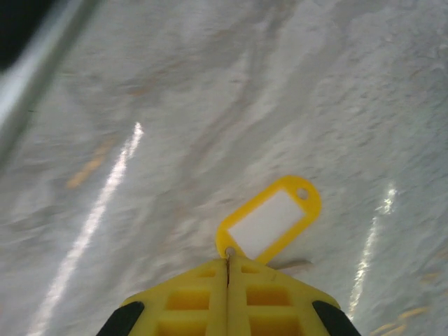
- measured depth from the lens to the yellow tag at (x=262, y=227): 11.2 centimetres
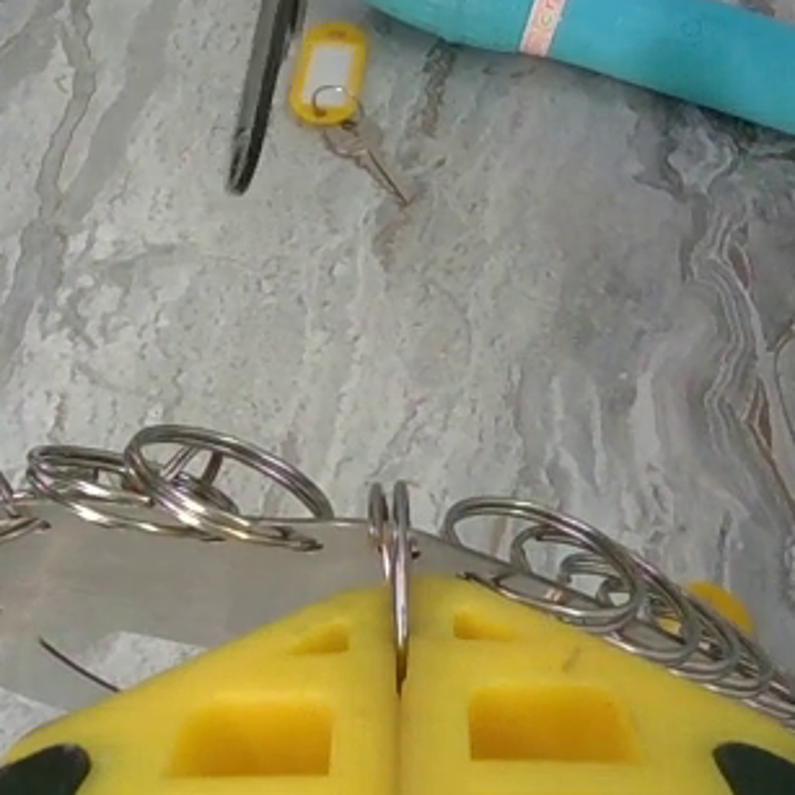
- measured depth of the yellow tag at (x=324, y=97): 32.6 centimetres
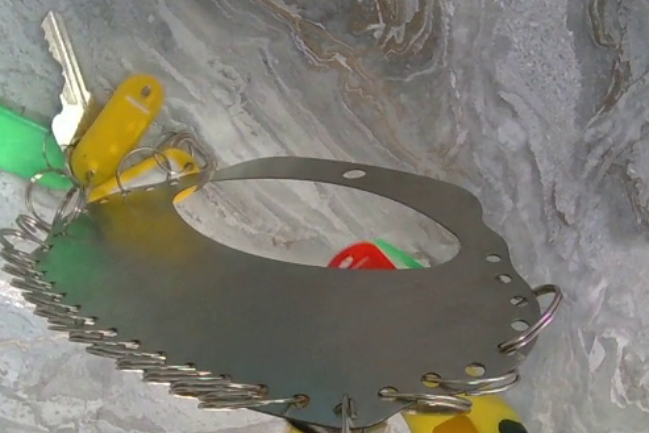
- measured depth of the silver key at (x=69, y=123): 19.6 centimetres
